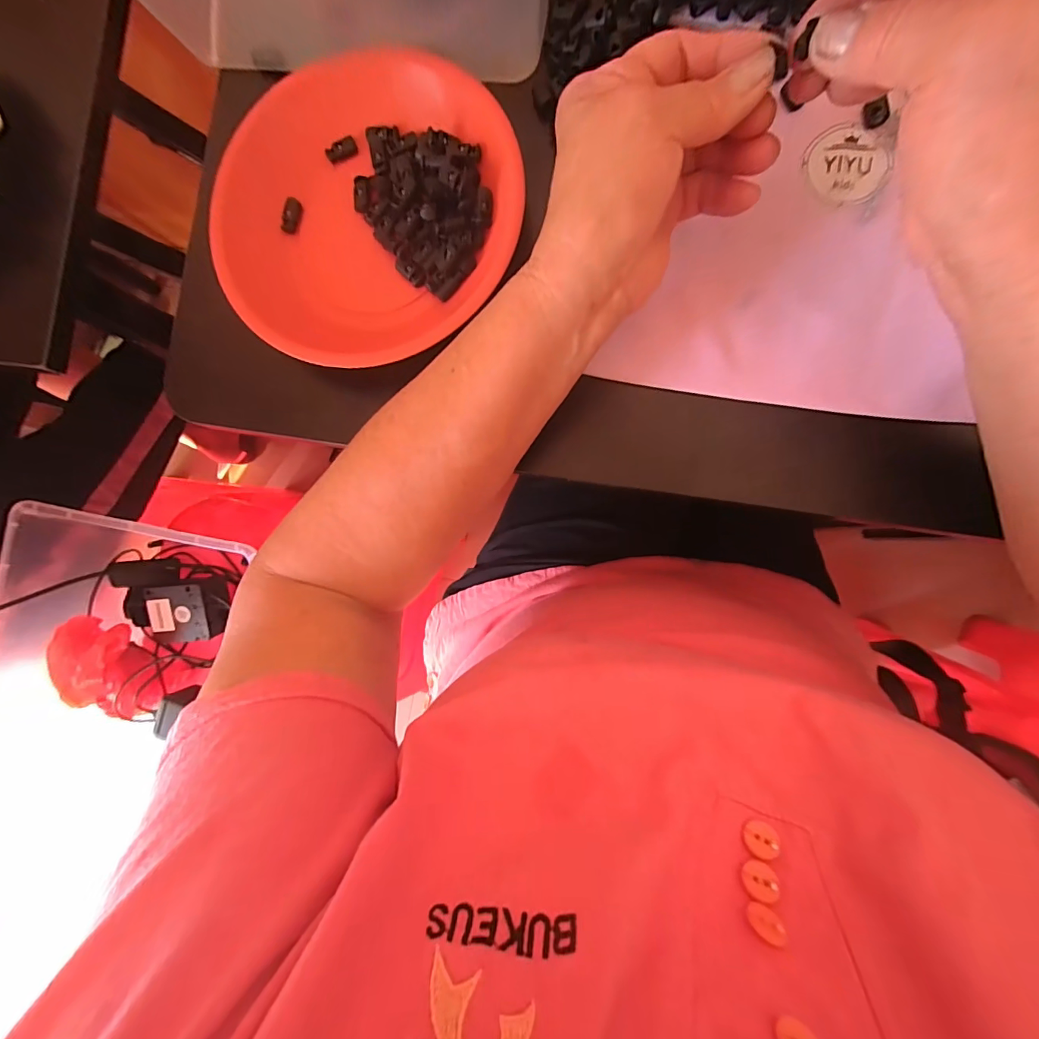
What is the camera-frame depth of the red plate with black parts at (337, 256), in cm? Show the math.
Edge pixels: (366, 49), (366, 367)
True span parallel to the image plane ≈ 20.2 cm
Apparent span = 367 - 49 = 318 px
Focal length ≈ 450 px
Depth = focal length · true span / apparent span = 450 · 20.2 / 318 = 28.6 cm
